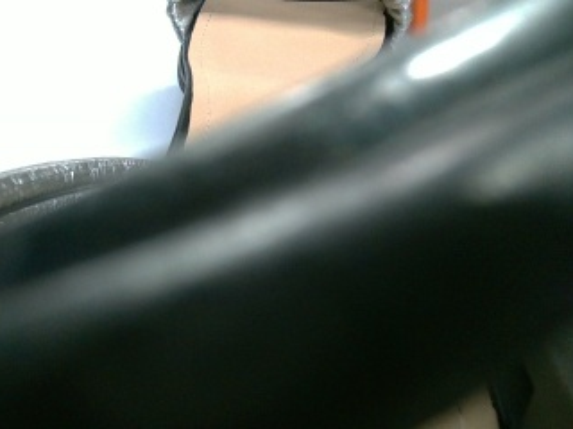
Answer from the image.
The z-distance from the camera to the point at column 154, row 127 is 0.182 m.
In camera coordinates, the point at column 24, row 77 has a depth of 0.187 m.
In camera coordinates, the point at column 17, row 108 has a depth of 0.176 m.
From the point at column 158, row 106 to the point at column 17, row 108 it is 0.067 m.
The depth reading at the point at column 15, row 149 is 0.164 m.
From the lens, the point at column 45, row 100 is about 0.181 m away.
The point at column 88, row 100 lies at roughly 0.185 m from the camera.
